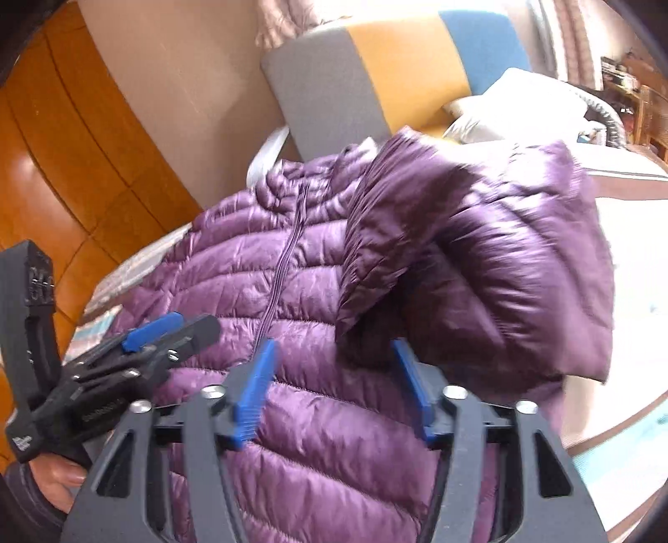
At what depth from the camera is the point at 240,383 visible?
0.275 feet

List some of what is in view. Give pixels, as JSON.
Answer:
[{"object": "bed", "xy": [634, 259]}, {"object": "folded-over sleeve", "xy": [471, 267]}]

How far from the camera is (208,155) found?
4.033 feet

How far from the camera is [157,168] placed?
1.147 meters

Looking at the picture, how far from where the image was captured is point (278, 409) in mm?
135

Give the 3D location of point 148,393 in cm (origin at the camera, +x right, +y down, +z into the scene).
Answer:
(-6.7, 4.2, 6.8)

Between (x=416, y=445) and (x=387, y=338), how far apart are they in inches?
2.51

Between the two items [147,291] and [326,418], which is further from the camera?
[147,291]

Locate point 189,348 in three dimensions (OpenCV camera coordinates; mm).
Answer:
(-71, 35, 108)

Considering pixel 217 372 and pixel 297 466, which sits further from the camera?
pixel 217 372

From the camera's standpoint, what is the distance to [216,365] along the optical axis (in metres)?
0.176

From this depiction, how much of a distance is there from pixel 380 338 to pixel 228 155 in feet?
4.709

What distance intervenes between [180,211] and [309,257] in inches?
58.86

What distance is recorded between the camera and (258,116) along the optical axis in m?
1.076

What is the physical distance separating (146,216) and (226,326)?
52.23 inches

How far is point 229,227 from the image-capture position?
0.296 meters

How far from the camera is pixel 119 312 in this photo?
307 millimetres

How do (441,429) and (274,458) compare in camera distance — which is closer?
(441,429)
